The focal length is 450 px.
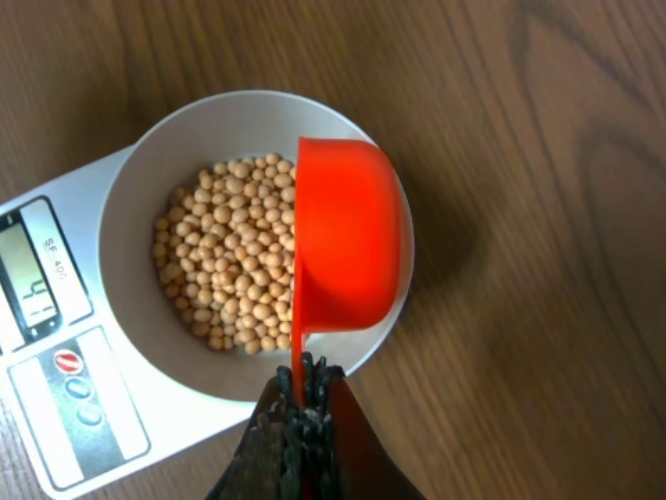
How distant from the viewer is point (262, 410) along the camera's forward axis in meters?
0.081

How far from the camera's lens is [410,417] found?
0.251 meters

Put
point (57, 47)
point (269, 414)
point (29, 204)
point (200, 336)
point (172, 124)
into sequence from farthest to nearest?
point (57, 47) → point (29, 204) → point (200, 336) → point (172, 124) → point (269, 414)

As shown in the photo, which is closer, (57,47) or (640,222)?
(57,47)

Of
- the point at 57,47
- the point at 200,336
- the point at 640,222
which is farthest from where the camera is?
the point at 640,222

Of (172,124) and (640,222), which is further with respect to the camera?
(640,222)

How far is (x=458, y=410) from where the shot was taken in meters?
0.255

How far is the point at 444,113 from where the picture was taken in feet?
0.889

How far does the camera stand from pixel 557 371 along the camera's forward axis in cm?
26.4

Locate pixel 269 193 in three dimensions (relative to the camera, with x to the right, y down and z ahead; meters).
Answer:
(-0.029, -0.025, 0.202)

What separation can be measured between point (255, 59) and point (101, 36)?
91 mm

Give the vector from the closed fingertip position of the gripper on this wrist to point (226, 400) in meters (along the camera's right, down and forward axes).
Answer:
(-0.029, 0.019, 0.064)

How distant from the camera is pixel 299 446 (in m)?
0.069

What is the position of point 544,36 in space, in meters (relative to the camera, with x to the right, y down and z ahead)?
(0.128, -0.130, 0.284)

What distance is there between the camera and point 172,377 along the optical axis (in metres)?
0.158

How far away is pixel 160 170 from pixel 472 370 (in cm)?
19.5

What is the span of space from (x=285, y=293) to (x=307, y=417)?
0.408 ft

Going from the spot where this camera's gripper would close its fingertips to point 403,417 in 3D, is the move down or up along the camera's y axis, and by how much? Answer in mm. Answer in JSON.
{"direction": "down", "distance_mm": 57}

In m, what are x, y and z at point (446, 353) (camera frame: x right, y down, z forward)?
(0.062, 0.058, 0.257)

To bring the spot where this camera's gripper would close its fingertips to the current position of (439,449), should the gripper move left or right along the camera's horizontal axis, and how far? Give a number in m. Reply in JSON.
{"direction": "right", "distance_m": 0.066}

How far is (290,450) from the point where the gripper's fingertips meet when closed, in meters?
0.027

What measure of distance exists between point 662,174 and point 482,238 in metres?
0.119

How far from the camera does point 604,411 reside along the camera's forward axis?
26.5cm

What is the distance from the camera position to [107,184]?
218 millimetres

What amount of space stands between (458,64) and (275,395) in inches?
9.81

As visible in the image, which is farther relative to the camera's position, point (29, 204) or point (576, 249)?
point (576, 249)

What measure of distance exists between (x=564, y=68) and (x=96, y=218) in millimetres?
283
